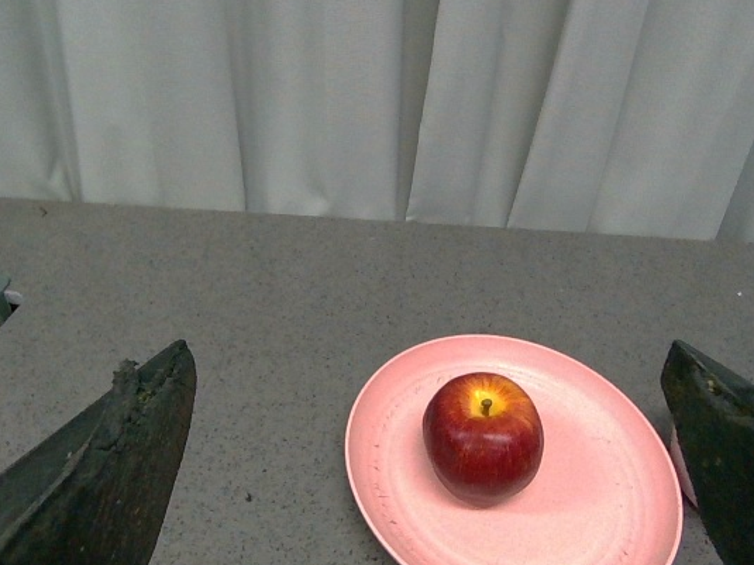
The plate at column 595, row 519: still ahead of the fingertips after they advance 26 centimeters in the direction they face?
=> Nope.
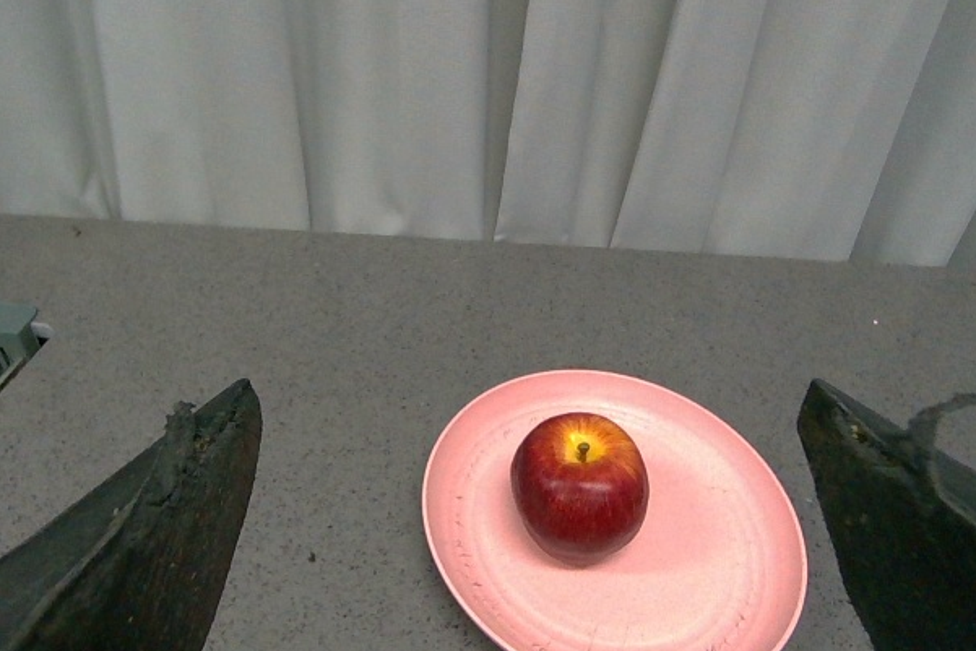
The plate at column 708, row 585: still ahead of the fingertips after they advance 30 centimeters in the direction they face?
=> Nope.
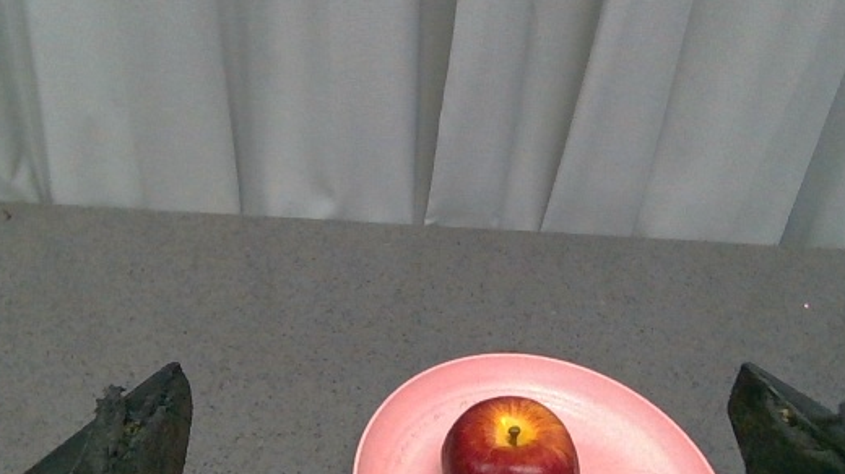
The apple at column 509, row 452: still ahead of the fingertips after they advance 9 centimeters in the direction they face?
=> Yep.
